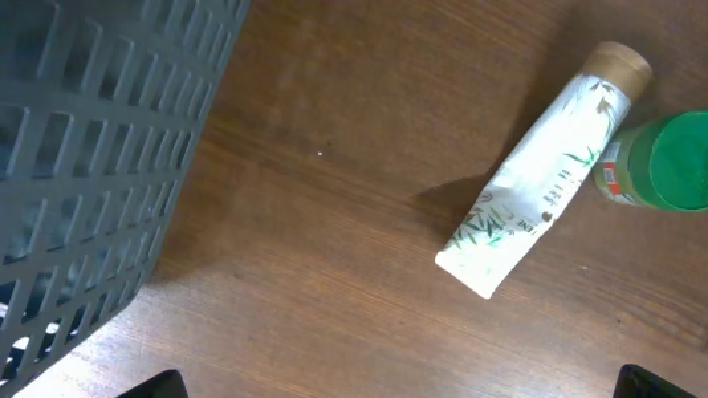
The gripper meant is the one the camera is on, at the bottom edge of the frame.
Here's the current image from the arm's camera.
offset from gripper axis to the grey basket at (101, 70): Left: 12.5 centimetres, up: 5.7 centimetres.
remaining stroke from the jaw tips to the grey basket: 11.9 centimetres.
